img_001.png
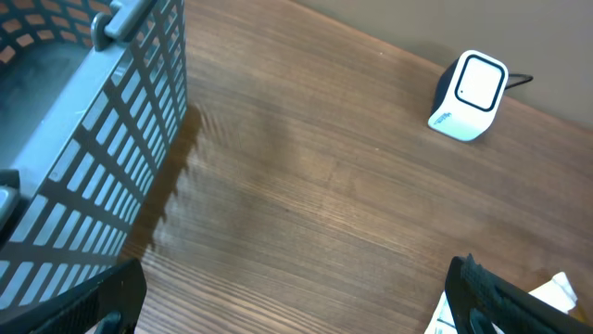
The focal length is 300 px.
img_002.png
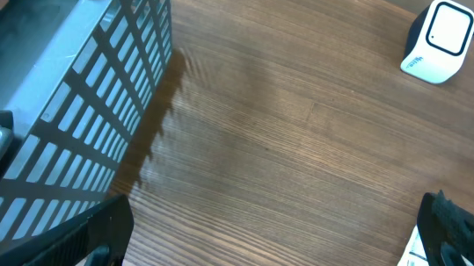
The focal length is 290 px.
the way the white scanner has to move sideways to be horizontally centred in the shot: left.
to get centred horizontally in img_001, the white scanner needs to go left.
